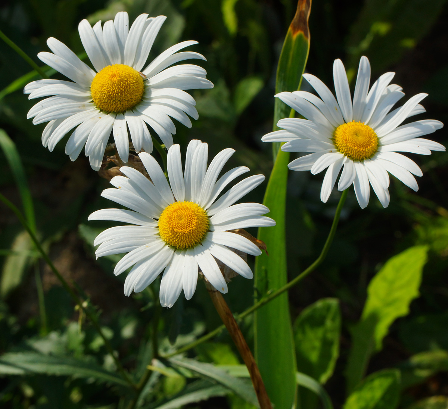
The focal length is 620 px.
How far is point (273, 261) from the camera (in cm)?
20.6
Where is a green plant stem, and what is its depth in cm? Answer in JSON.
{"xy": [280, 290], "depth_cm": 18.3}
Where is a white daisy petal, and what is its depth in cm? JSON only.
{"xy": [123, 217], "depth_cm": 16.8}
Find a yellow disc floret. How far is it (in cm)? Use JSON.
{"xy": [117, 88], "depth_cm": 17.6}
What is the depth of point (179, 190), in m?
0.17
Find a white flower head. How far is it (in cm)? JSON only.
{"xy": [115, 89], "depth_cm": 17.5}
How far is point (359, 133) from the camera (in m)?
0.18
